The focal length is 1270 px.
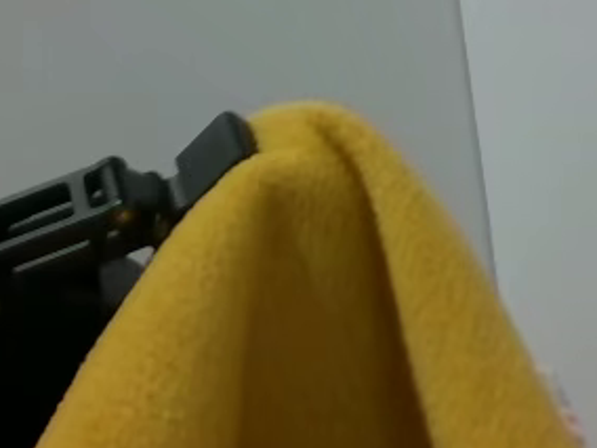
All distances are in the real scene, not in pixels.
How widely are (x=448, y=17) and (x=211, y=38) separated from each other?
174 millimetres

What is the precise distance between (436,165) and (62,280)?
58.6 centimetres

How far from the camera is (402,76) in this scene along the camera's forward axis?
2.740 feet

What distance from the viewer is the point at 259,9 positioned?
80.1cm

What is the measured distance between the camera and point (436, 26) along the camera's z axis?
853 millimetres

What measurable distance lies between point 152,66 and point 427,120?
19.0 centimetres

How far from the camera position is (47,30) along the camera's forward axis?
2.438 feet

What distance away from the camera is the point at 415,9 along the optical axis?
84.8 centimetres

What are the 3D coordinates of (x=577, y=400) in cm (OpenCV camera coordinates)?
(16.7, 10.6, 76.7)

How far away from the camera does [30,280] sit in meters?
0.265

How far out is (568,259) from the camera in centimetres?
77.1

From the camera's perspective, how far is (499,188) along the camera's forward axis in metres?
0.829

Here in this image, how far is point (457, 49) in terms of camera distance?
85.7cm

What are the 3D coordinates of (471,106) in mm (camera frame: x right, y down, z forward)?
(117, -79, 852)

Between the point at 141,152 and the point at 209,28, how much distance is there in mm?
92

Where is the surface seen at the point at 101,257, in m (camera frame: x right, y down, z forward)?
(-0.041, 0.007, 0.264)
